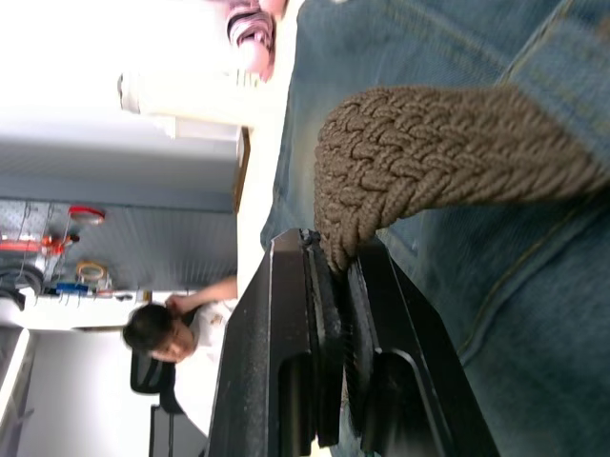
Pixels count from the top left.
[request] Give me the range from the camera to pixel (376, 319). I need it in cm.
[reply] Approx. 6.0cm.
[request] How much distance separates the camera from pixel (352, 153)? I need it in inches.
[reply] Approx. 2.8in.
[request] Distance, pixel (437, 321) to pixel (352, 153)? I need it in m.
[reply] Approx. 0.034m.
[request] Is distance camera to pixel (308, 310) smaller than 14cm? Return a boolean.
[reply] True
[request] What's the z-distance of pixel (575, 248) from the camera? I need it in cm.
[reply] Approx. 7.7cm.
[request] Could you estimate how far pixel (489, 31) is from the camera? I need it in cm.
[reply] Approx. 12.4cm.
